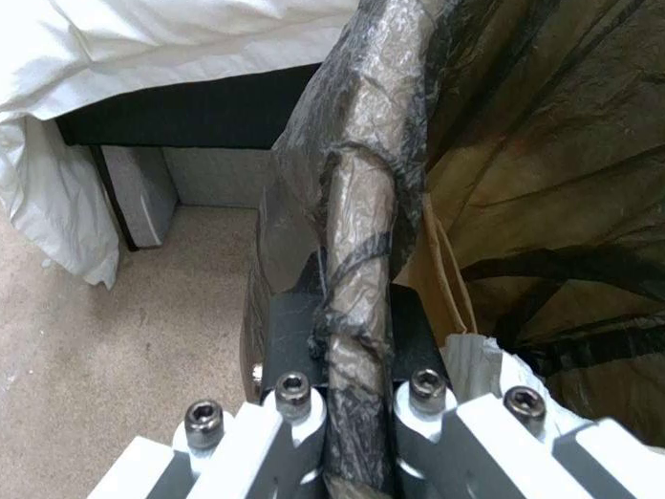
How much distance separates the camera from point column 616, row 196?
around 0.228 metres
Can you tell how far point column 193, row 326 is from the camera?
around 0.708 metres
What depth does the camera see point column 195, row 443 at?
around 0.091 metres
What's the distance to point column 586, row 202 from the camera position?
around 0.235 metres
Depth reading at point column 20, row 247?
around 0.843 metres
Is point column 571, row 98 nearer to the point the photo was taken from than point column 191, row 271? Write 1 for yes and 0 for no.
1
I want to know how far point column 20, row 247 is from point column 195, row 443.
around 0.941 metres
